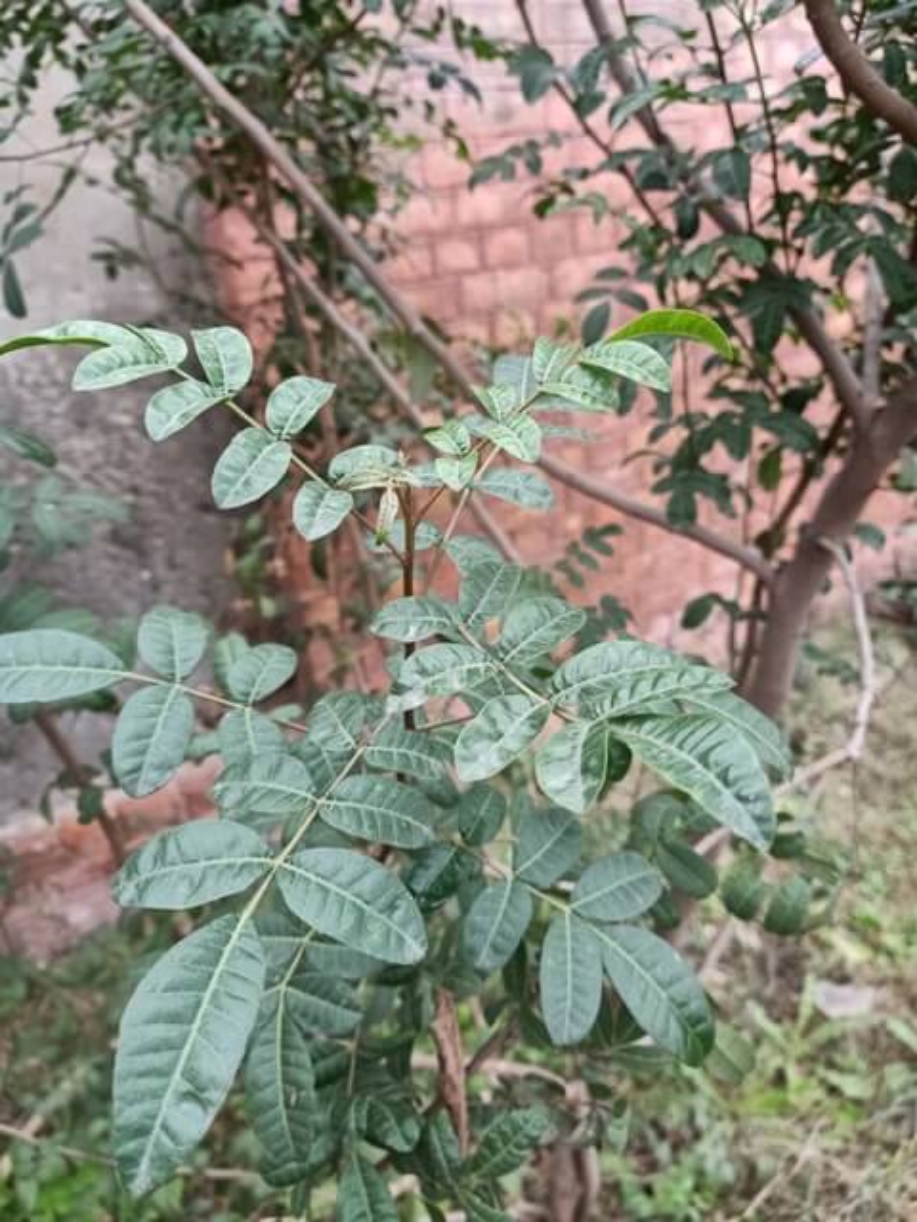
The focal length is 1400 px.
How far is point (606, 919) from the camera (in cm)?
139.5
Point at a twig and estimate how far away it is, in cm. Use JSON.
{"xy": [864, 676], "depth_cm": 197.0}
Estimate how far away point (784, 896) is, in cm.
177.9
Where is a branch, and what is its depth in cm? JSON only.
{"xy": [369, 361], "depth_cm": 224.3}
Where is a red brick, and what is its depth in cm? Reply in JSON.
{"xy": [503, 289], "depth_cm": 342.1}
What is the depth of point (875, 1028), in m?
2.770
